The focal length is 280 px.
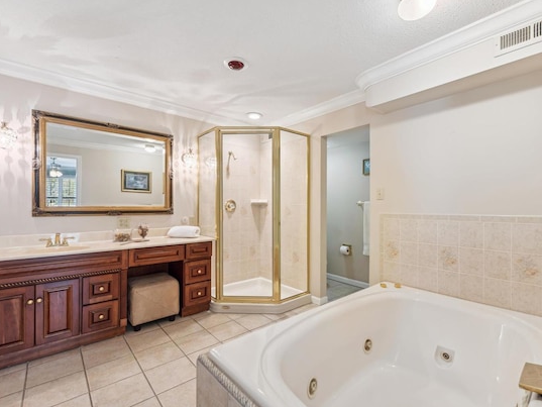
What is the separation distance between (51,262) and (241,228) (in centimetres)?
195

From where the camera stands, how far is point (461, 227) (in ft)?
6.42

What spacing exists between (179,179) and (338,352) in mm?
2460

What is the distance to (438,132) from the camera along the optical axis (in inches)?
82.2

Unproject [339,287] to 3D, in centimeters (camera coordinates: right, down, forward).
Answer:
(99, 120, 390)

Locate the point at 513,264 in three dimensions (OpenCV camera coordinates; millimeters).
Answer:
(1586, 395, 1730)

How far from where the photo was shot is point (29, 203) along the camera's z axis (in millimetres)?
2420

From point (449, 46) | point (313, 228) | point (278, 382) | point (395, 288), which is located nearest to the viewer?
point (278, 382)

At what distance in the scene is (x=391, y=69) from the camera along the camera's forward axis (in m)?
2.14

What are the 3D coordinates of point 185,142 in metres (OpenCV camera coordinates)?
(-1.00, -0.71, 3.29)

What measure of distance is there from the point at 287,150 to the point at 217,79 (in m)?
1.17

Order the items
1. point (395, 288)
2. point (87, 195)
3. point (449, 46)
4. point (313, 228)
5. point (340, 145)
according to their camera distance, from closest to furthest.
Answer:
point (449, 46) < point (395, 288) < point (87, 195) < point (313, 228) < point (340, 145)

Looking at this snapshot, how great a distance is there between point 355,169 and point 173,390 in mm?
3300

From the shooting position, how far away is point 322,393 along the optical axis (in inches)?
59.4

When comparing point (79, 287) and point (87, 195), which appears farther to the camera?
point (87, 195)

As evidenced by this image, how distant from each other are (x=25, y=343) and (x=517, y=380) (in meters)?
3.07

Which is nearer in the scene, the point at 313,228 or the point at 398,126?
the point at 398,126

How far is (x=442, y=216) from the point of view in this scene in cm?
206

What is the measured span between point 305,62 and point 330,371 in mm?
2170

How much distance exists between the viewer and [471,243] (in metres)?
1.91

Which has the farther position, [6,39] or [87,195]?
[87,195]

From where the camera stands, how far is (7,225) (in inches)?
91.5

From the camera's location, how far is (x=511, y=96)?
1.74 meters
